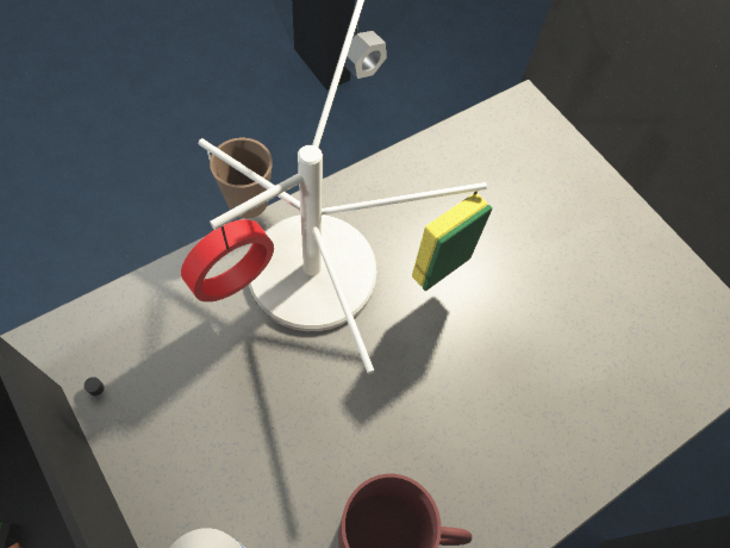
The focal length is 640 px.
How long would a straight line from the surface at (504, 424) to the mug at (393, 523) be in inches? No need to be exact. 6 inches
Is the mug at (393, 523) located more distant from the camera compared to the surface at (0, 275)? Nope
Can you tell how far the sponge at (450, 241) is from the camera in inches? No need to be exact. 24 inches
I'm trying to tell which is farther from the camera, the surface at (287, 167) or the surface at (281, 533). The surface at (287, 167)
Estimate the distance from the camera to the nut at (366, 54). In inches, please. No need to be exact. 25 inches
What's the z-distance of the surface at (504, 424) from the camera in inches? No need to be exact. 28 inches
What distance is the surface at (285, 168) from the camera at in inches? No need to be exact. 77 inches
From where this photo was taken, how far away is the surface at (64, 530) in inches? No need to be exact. 25 inches
